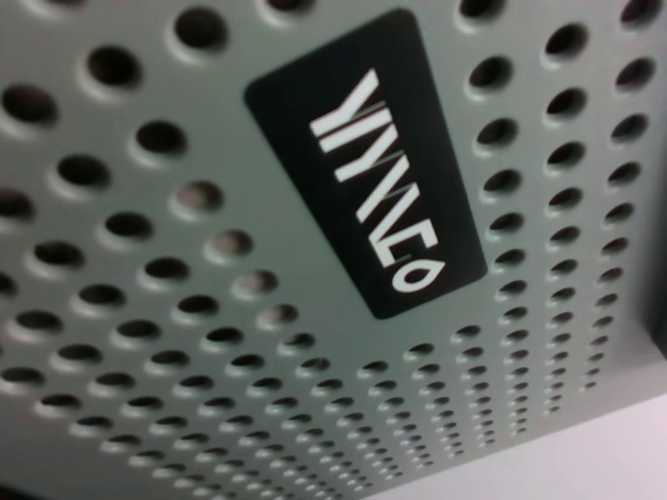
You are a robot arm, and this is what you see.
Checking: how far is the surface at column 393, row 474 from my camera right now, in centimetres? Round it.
Roughly 20 centimetres

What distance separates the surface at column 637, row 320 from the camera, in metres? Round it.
Roughly 0.15 metres

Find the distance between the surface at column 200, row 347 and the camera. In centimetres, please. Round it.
Roughly 11 centimetres

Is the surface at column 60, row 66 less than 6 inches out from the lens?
Yes

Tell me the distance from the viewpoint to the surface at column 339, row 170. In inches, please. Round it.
Roughly 3 inches

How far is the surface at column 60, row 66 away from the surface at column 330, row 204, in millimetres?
Roughly 39 millimetres

